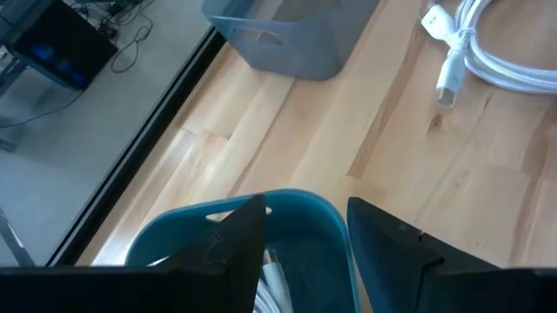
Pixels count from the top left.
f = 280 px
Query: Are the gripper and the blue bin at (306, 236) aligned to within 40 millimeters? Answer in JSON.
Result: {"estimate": false}
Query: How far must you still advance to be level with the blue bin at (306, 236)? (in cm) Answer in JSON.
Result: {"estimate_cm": 9.2}
